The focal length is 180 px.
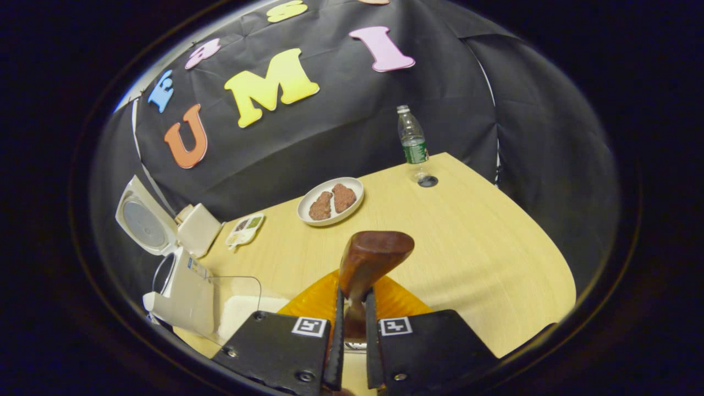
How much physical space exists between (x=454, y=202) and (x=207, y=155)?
96.3cm

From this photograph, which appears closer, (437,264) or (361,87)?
(437,264)

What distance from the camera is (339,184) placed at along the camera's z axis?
1.802 feet

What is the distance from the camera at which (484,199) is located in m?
0.30

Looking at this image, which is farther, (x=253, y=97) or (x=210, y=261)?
(x=253, y=97)

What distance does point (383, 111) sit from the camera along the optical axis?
575 millimetres

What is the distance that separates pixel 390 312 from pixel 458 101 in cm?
84.0

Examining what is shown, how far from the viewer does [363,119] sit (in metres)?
0.59

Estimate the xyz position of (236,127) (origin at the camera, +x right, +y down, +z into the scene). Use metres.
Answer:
(-0.488, -0.352, 0.564)

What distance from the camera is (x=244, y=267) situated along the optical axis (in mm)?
391

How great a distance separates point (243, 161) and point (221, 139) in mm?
174

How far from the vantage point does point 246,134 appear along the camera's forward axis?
0.58 meters

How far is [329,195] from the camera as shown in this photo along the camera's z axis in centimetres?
53.3

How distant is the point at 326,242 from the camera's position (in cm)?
37.8

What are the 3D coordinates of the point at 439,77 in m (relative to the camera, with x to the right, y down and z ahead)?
(0.355, -0.581, 0.489)

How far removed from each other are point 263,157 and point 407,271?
2.220 ft

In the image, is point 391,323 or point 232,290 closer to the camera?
point 391,323
